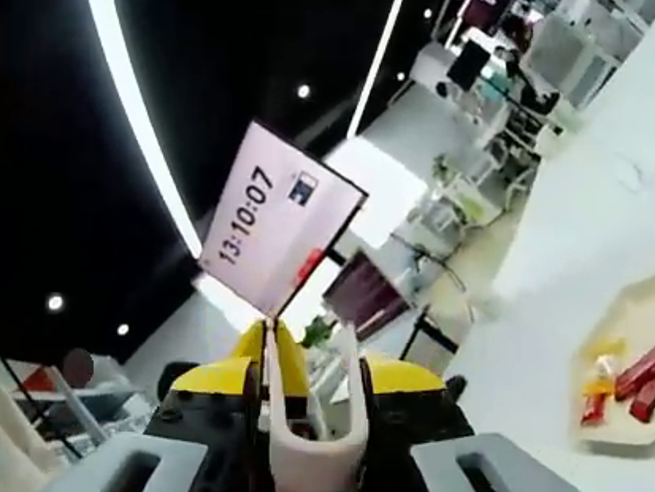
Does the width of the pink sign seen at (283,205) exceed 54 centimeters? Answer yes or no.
No.
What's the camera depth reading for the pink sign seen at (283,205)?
About 89 centimeters from the camera.
